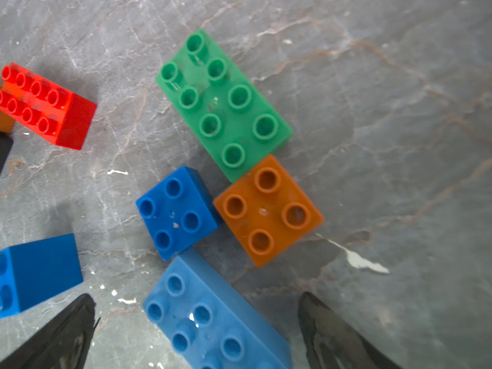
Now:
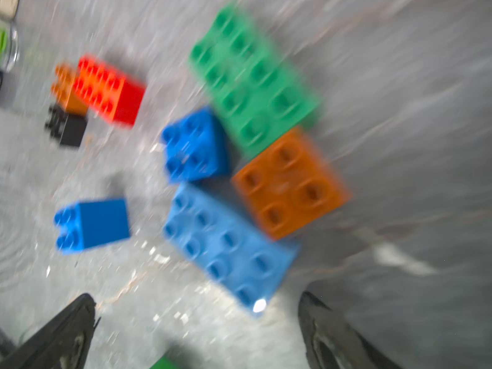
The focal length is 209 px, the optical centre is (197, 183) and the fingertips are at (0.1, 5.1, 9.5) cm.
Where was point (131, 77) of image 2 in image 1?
[77, 93]
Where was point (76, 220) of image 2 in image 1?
[7, 274]
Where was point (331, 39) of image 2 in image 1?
[290, 71]
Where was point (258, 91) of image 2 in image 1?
[235, 117]
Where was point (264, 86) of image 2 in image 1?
[242, 112]
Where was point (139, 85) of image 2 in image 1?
[89, 103]
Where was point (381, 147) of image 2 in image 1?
[337, 167]
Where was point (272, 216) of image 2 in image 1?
[260, 240]
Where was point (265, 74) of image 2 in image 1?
[243, 101]
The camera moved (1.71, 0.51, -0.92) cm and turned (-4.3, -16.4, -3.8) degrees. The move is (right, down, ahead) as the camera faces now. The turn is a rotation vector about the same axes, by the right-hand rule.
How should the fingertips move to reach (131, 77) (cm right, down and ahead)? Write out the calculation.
Same point in image 1: (77, 93)
Lens distortion: small
Without the rotation = (77, 93) rotated by (4.3, 16.4, 3.8) degrees = (150, 79)
Shift in x = 150 - 131 = 19 px
Pixels from centre = 150 - 197 = -47 px
Depth = (focal length · move right - pixels from centre · move ahead) / shift = (209 · 1.71 - (-47) · (-0.92)) / 19 = (357.39 - 43.24) / 19 = 314.15 / 19 = 16.5 cm
Right of the camera ≈ -5.2 cm
Down from the camera ≈ -7.8 cm
From the fingertips = (right, down, depth) - fingertips = (-5.2, -7.8, 16.5) - (0.1, 5.1, 9.5) = (-5.3, -12.9, 7.0) cm
Between the fingers? no
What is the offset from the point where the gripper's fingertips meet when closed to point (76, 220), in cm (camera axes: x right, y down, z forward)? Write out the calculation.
Same point in image 1: (7, 274)
Lens distortion: small
Without the rotation = (7, 274) rotated by (4.3, 16.4, 3.8) degrees = (95, 233)
Shift in x = 95 - 76 = 19 px
Pixels from centre = 95 - 197 = -102 px
Depth = (focal length · move right - pixels from centre · move ahead) / shift = (209 · 1.71 - (-102) · (-0.92)) / 19 = (357.39 - 93.84) / 19 = 263.55 / 19 = 13.9 cm
Right of the camera = (x - centre x) · depth / focal length = (76 - 197) · 13.9 / 209 = -8.0 cm
Down from the camera = (y - centre y) · depth / focal length = (220 - 183) · 13.9 / 209 = 2.5 cm
From the fingertips = (right, down, depth) - fingertips = (-8.0, 2.5, 13.9) - (0.1, 5.1, 9.5) = (-8.1, -2.6, 4.4) cm
Between the fingers? no
